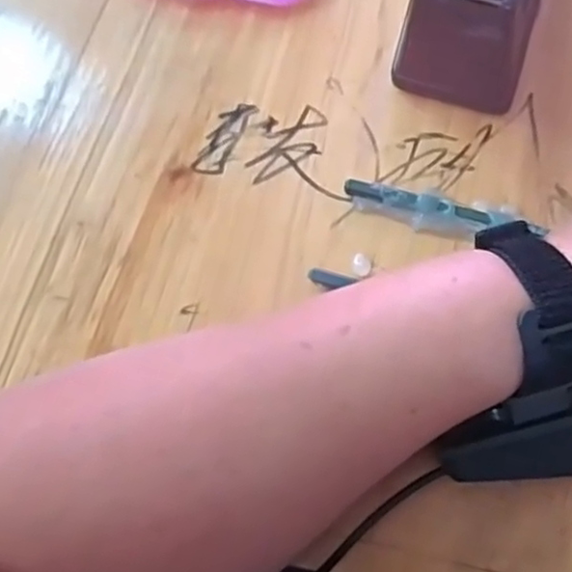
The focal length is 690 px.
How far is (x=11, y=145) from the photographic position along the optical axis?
360mm

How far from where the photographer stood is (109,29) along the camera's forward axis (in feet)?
1.247

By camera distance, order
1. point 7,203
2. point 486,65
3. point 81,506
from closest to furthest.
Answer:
point 81,506 < point 486,65 < point 7,203

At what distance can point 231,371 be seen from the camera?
0.231m

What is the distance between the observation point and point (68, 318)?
32.4 centimetres

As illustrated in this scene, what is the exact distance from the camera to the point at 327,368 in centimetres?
22.6

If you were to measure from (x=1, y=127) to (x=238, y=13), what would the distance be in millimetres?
127

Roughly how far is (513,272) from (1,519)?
0.572 ft

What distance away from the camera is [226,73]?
359mm

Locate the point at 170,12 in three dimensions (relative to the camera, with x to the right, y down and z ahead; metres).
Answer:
(-0.055, -0.139, 0.378)

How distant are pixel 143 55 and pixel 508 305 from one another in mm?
240

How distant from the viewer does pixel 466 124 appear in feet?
1.089

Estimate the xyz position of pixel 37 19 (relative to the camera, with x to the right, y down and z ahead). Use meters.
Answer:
(-0.120, -0.133, 0.386)

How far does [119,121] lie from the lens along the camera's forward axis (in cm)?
35.8

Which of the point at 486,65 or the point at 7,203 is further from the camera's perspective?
the point at 7,203

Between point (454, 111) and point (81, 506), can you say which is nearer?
point (81, 506)

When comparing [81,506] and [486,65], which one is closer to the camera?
[81,506]

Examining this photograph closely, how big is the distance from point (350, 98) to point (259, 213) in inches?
2.94

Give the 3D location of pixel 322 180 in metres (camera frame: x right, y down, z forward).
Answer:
(0.019, -0.049, 0.331)

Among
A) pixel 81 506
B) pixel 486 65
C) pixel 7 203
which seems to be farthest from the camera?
pixel 7 203

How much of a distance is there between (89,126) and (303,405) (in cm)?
20.3

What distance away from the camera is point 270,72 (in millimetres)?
356

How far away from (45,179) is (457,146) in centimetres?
19.4
